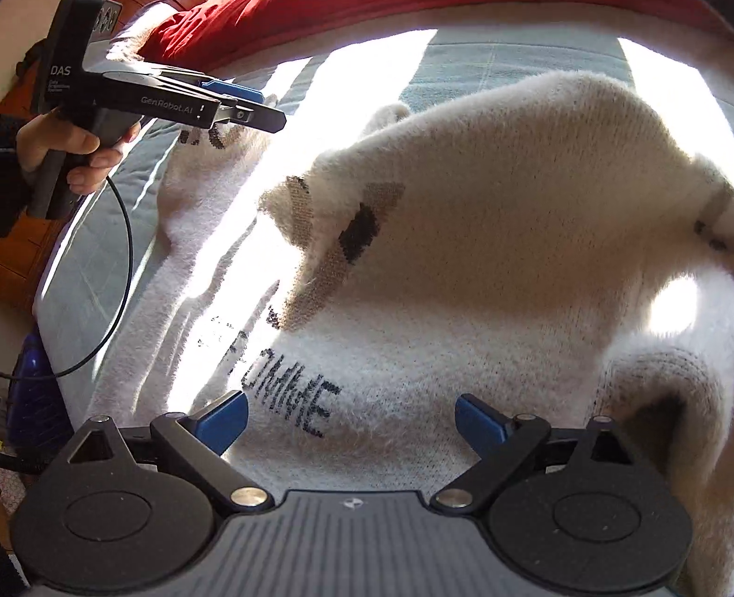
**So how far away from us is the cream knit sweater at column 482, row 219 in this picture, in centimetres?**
18.6 centimetres

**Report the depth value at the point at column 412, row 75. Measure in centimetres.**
33.9 centimetres

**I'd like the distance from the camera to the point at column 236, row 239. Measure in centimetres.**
31.9 centimetres

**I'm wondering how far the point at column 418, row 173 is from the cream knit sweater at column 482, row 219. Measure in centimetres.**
4.5 centimetres

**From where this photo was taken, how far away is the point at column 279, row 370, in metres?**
0.218 metres

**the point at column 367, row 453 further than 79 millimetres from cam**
yes

